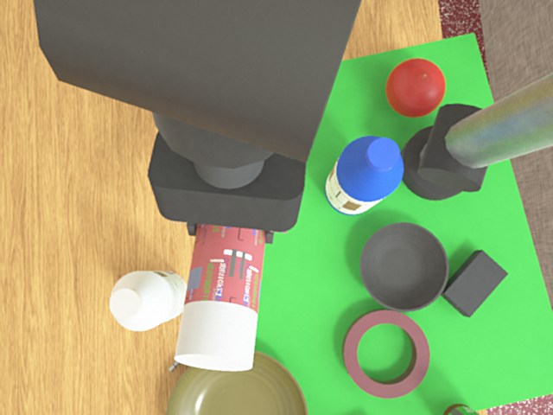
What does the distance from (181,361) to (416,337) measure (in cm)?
36.1

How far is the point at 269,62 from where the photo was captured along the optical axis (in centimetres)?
19.0

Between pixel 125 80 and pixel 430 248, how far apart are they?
547 millimetres

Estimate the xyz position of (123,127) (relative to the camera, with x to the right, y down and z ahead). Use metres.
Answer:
(-0.213, -0.111, 0.719)

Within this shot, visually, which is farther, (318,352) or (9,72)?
(9,72)

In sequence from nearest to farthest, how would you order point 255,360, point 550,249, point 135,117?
point 255,360 → point 135,117 → point 550,249

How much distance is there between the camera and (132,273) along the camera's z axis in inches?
22.20

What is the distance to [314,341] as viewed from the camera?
682 mm

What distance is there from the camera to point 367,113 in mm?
720

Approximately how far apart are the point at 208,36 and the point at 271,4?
0.085 ft

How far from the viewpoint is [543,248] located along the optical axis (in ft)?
3.855

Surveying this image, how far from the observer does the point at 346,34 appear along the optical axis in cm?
18.3

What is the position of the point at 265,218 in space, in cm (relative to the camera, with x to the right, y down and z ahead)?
(-0.8, 0.8, 36.5)

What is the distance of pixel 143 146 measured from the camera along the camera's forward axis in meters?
0.716

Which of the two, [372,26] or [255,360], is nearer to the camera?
[255,360]

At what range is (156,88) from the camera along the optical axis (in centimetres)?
21.1

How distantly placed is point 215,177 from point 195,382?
417mm
